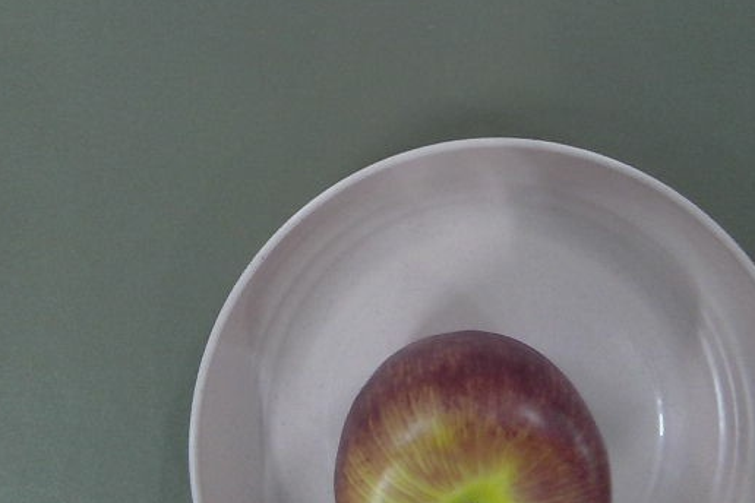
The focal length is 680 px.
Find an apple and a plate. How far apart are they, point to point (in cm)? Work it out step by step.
Apple: pixel (467, 420), depth ≈ 17.1 cm
Plate: pixel (549, 244), depth ≈ 23.8 cm
Offset in the image plane ≈ 5.1 cm
Depth offset = 23.8 − 17.1 = 6.7 cm
Total distance = √(offset in the image plane² + depth offset²) = √(5.1² + 6.7²) = 8.4 cm
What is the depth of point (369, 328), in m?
0.242
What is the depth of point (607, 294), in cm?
23.6
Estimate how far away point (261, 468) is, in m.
0.239
